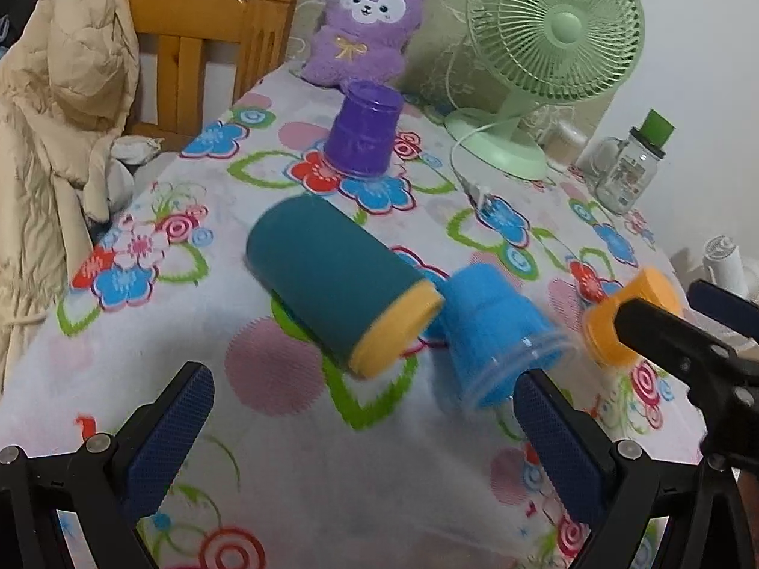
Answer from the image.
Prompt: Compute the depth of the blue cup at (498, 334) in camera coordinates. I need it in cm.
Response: Around 18.0 cm

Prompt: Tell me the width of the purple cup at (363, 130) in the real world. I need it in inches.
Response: Around 2.3 in

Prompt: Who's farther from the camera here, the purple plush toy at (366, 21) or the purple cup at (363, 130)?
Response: The purple plush toy

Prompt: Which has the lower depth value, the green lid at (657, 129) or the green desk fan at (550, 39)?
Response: The green desk fan

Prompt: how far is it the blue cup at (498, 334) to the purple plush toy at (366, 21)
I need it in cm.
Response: Around 42.9 cm

